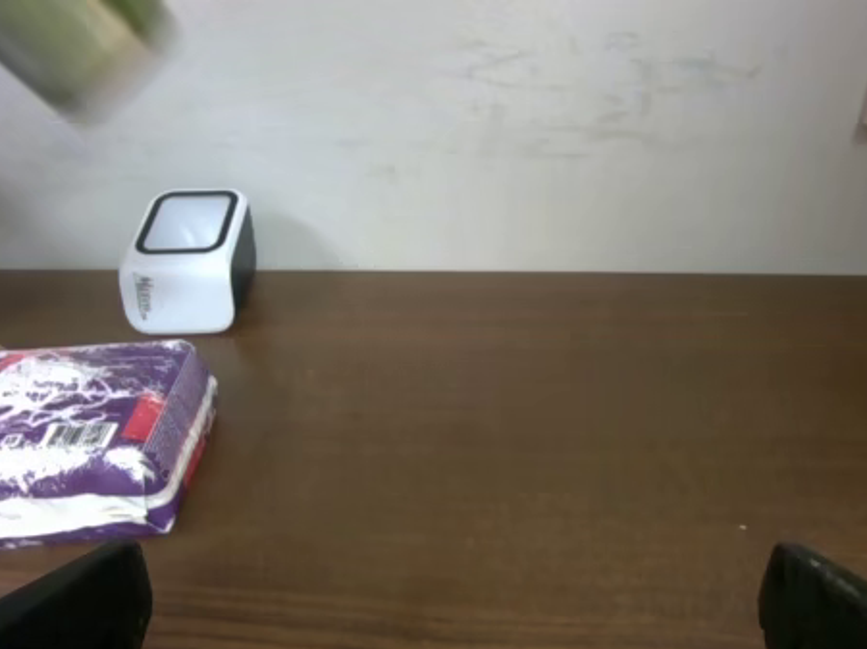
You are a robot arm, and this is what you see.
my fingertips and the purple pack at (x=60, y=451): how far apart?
28.1 cm
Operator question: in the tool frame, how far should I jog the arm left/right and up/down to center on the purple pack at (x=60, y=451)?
left: 19.1 cm, then down: 10.1 cm
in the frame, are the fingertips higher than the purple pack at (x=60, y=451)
no
